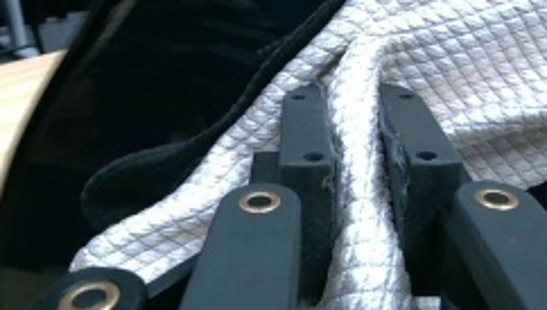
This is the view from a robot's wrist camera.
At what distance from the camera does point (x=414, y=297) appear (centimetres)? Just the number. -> 8.2
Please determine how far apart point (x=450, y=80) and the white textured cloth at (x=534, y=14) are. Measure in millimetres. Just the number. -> 25
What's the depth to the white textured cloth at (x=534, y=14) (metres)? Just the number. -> 0.111
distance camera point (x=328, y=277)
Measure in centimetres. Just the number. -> 8.3
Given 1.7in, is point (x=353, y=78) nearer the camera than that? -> no
